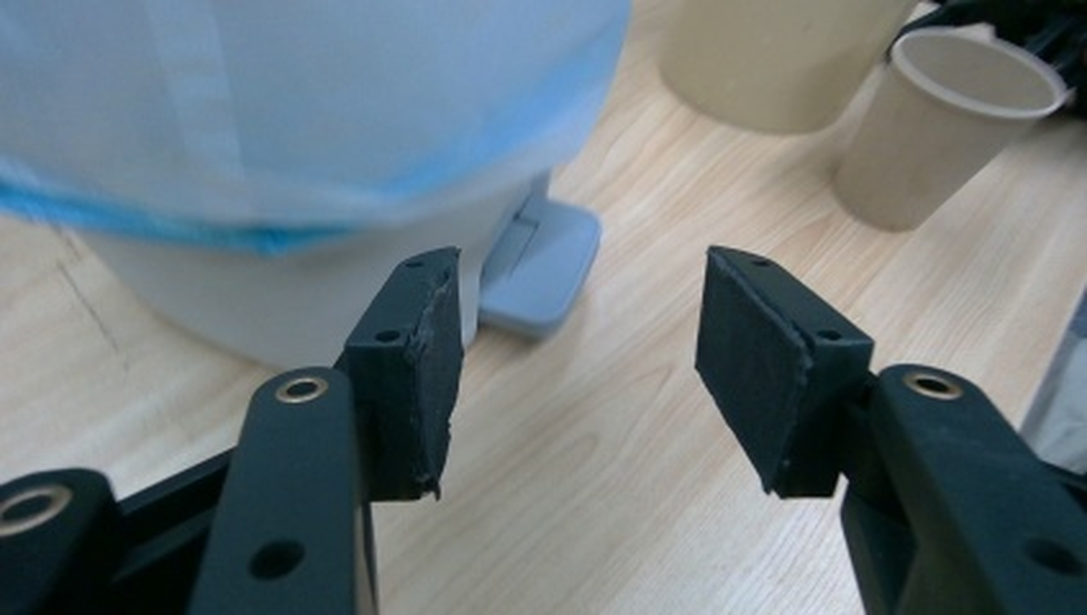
### Is the cup at (937,108) small enough across to fit a 4.1 cm opening? Yes or no?
No.

### Not the pixel distance, the real one: how far is the beige container at (767,60) from the cup at (937,108) in cm? A rough figure will do.
10 cm.

### Which is closer: the cup at (937,108), the beige container at (767,60)?
The cup.

